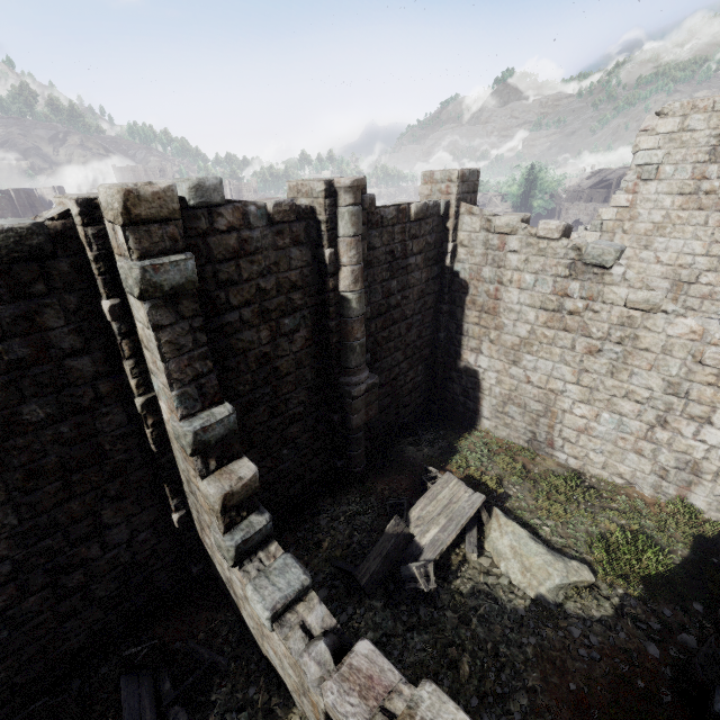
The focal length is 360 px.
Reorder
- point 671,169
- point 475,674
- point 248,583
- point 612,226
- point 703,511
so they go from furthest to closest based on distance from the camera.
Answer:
1. point 612,226
2. point 671,169
3. point 703,511
4. point 475,674
5. point 248,583

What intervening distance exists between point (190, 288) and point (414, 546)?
7.41 metres

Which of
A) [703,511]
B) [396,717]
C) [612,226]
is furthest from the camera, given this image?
[612,226]

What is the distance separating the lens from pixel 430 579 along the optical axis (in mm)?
7516

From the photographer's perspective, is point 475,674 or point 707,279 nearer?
point 475,674

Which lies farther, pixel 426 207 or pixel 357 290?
pixel 426 207

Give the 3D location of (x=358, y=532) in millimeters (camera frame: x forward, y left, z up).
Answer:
(9320, 44, -4471)

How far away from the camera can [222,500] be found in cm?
557

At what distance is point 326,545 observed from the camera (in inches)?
358

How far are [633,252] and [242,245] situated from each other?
12.9 meters

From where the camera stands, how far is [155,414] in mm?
6266

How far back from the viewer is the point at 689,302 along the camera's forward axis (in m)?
11.5

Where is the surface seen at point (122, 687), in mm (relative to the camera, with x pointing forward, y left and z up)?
(6258, 4136, -5700)

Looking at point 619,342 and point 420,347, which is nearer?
point 619,342

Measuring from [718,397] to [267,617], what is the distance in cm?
1025

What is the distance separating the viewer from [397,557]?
8.53 meters

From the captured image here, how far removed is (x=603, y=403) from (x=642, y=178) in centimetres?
756

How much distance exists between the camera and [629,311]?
870 centimetres

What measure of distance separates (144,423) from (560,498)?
10193mm

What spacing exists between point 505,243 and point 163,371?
30.5 ft

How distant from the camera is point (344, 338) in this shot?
8898 mm

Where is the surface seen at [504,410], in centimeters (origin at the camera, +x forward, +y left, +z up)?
(1205, -484, -168)

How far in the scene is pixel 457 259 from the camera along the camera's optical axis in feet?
37.7
